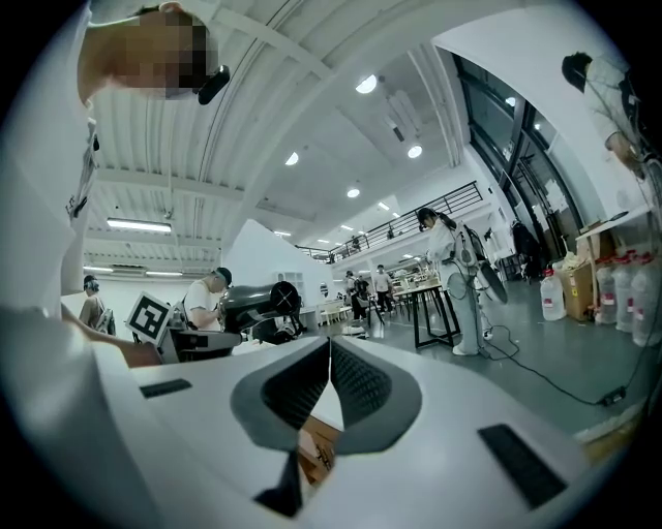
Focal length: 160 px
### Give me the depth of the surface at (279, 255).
4.71 metres.

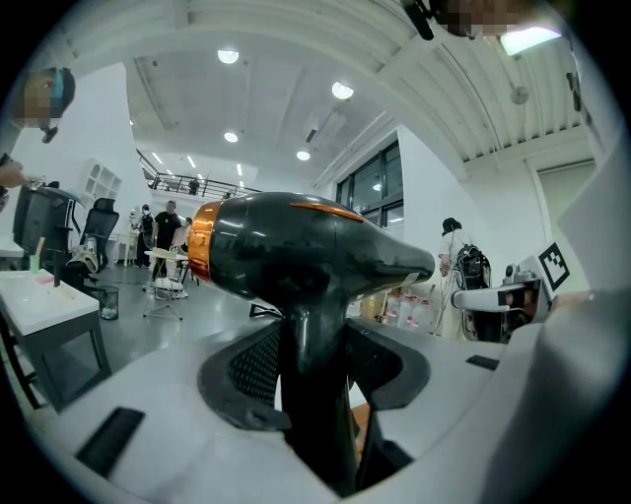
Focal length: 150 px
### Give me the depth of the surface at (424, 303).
1.64 metres.

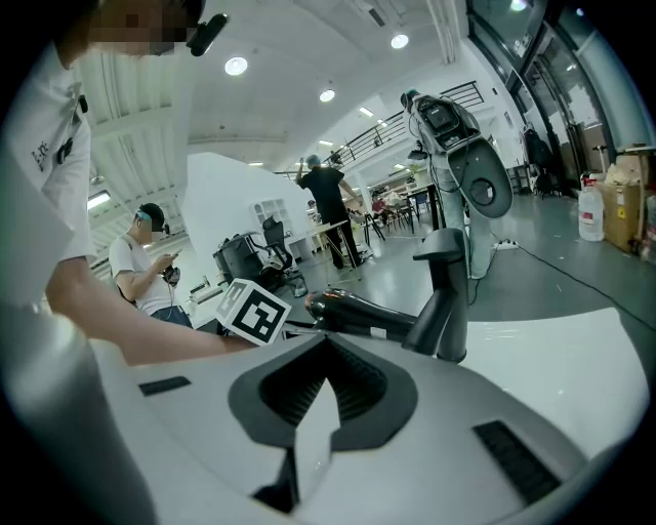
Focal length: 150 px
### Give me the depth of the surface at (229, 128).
4.31 metres.

